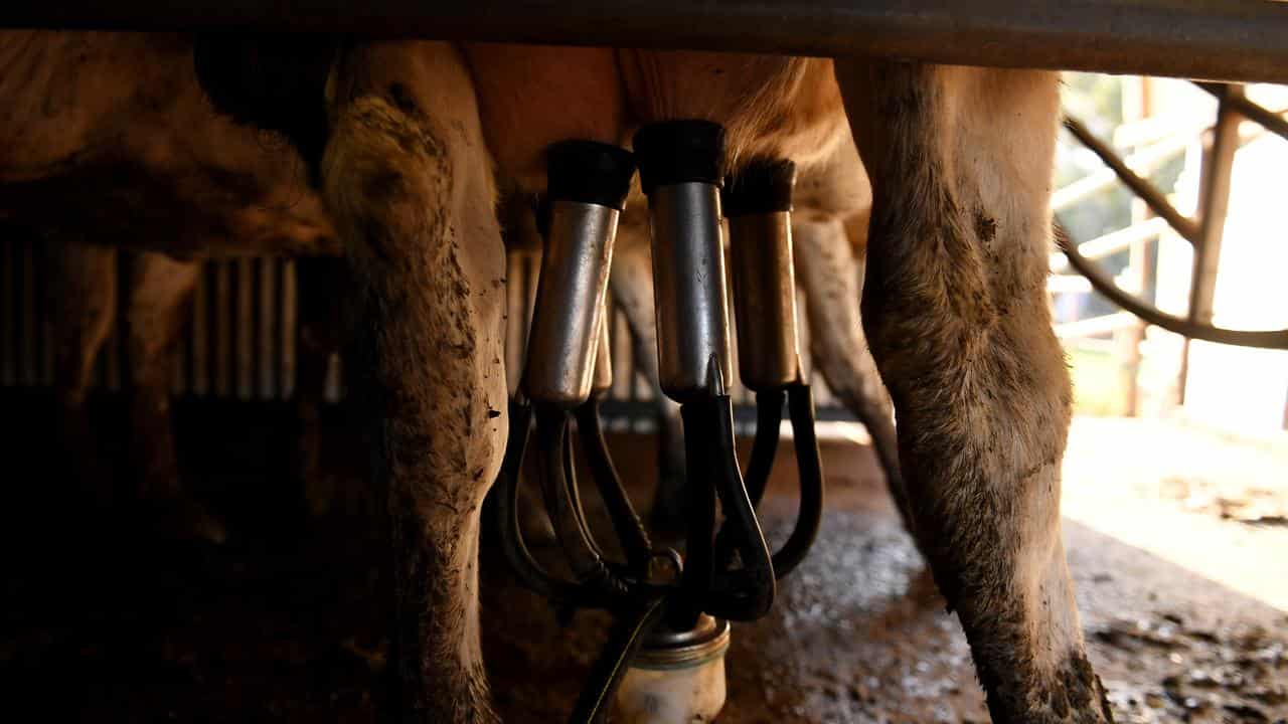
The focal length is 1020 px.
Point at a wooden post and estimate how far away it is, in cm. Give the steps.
Pixel: (1211, 219)
Edges: (1182, 402), (1232, 85)
Apparent size = sqrt((1232 - 1182)^2 + (402 - 85)^2) = 321 px
Physical size: about 70.0 cm
Distance = focal length * physical size / apparent size = 1020 * 70.0 / 321 = 222.4 cm
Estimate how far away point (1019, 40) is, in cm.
129.2
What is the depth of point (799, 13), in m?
1.268
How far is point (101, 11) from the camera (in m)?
1.266
